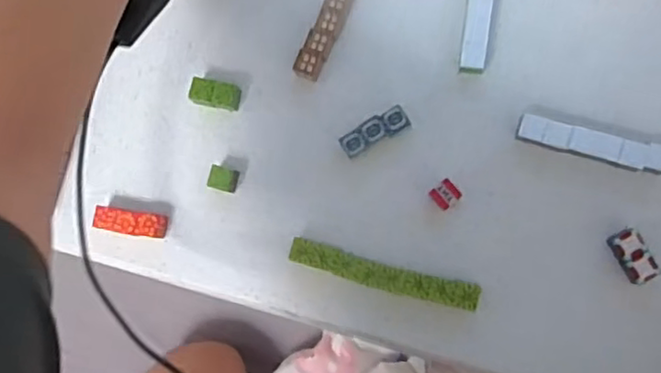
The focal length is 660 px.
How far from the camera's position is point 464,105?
0.568 metres

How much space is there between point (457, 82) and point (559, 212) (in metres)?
0.140

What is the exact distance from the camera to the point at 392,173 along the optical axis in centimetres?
57.7

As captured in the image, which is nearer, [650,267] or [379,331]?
[650,267]

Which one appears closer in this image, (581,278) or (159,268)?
(581,278)

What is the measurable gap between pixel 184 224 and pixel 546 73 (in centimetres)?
34.8

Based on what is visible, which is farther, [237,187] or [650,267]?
[237,187]

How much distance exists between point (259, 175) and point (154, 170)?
101 millimetres

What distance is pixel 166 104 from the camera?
0.616 metres

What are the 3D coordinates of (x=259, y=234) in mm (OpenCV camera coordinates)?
(-64, 43, 592)

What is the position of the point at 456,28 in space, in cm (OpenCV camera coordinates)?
(10.9, -13.7, 56.8)

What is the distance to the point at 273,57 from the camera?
0.604 m

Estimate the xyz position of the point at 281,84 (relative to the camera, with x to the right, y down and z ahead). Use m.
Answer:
(-0.045, -0.094, 0.600)

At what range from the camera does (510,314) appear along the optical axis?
0.548 metres

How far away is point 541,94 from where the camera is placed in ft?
1.843

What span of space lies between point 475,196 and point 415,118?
84 mm

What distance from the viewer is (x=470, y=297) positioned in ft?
1.751

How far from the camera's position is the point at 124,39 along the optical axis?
50.7 centimetres

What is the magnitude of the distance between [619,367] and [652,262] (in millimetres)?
91

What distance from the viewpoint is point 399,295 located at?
0.563m

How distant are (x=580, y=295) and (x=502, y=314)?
6.6 cm
